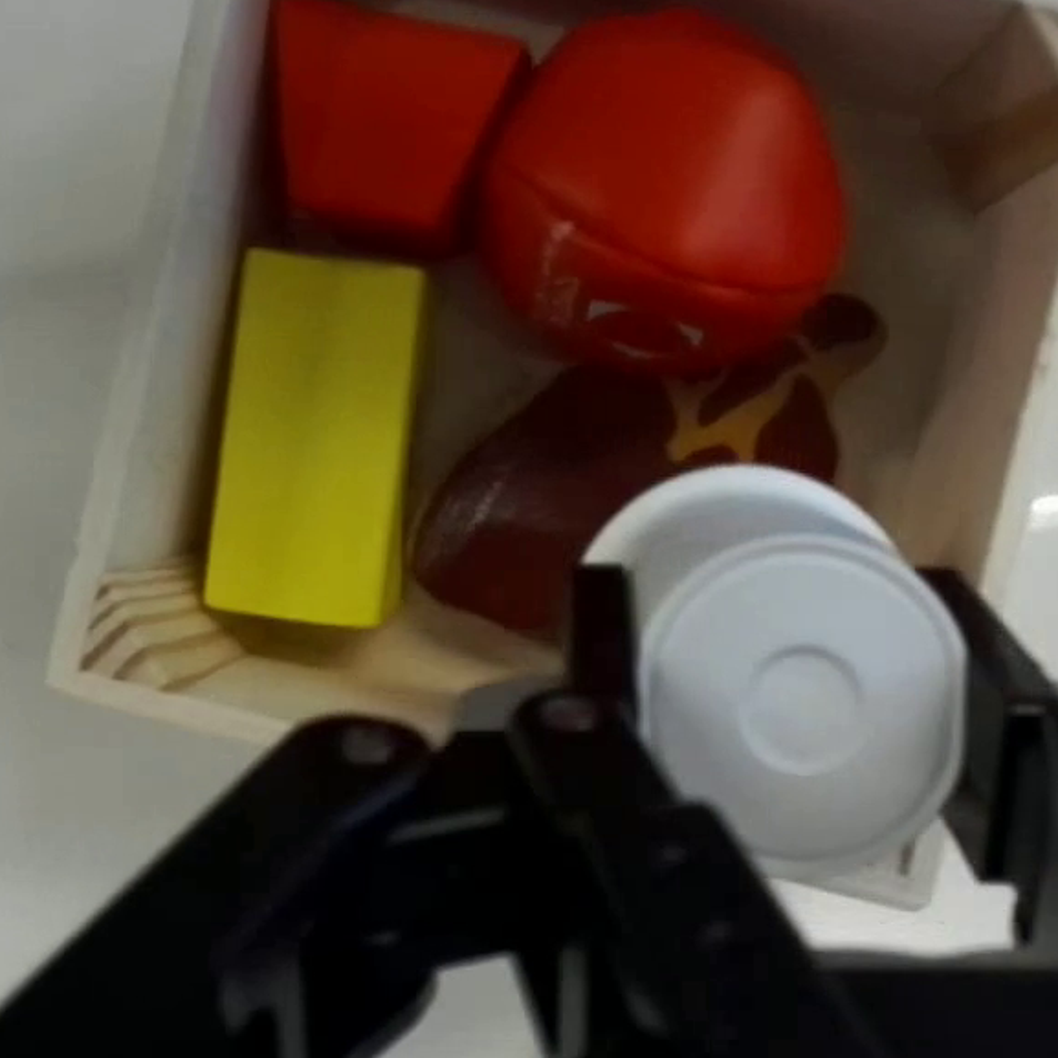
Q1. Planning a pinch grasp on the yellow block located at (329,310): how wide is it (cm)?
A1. About 3.0 centimetres across.

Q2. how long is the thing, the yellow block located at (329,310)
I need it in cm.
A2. close to 6.0 centimetres

